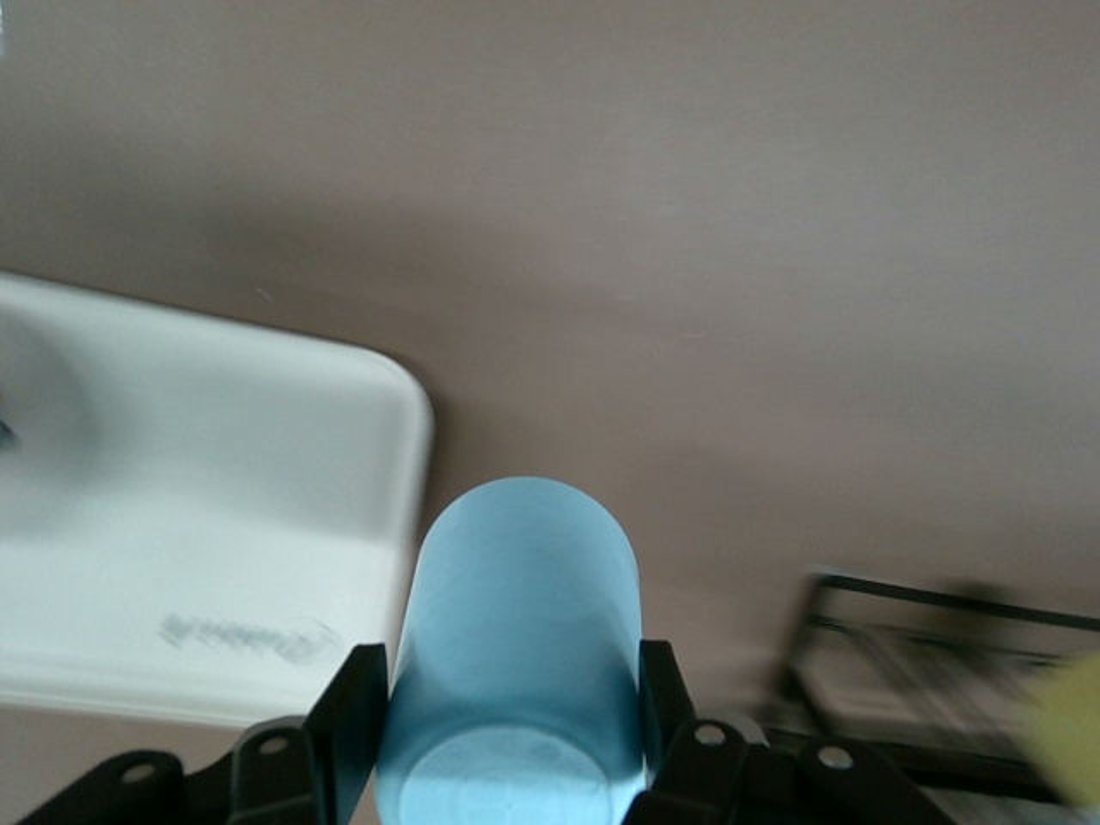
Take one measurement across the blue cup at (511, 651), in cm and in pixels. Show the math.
True span ~ 5.6 cm
Edge pixels: (399, 651), (638, 651)
Span in the image = 638 - 399 = 239 px
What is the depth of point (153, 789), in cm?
10.0
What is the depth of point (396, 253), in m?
0.30
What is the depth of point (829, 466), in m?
0.36
